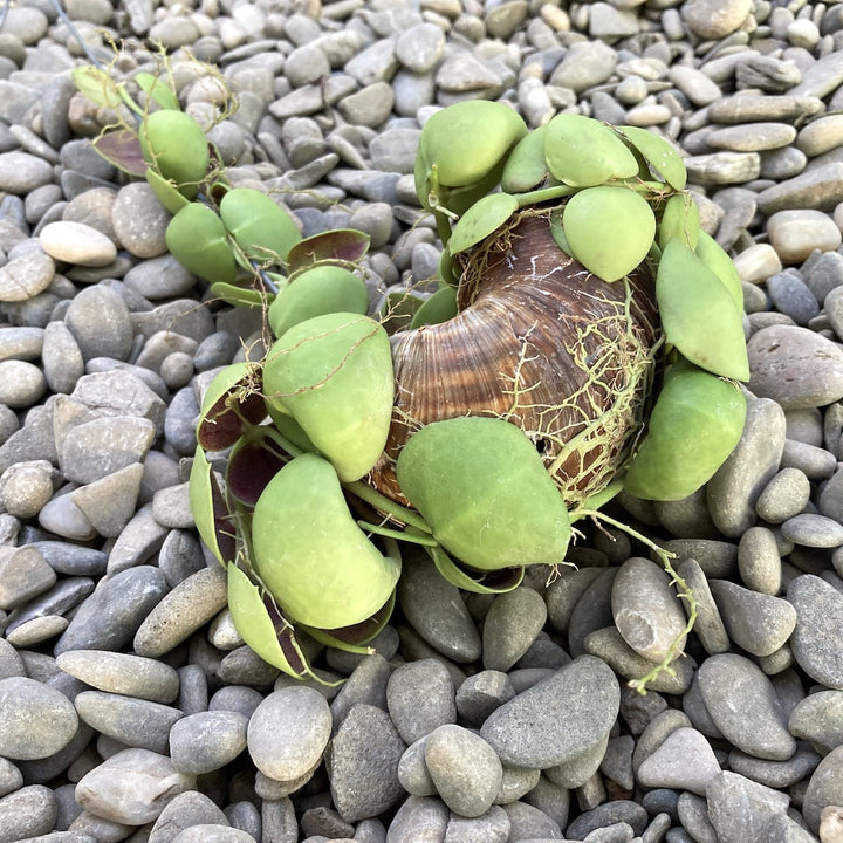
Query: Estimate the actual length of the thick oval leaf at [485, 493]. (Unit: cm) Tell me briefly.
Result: Looks like 4.0 cm.
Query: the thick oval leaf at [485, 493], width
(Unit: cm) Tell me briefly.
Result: Probably around 2.8 cm.
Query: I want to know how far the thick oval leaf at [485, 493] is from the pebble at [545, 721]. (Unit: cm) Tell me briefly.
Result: Roughly 5.5 cm.
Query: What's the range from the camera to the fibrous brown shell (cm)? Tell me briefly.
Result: Roughly 28.2 cm.
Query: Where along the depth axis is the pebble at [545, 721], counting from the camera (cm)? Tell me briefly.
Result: Depth: 27.9 cm.
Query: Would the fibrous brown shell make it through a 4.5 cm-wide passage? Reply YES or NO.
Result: NO
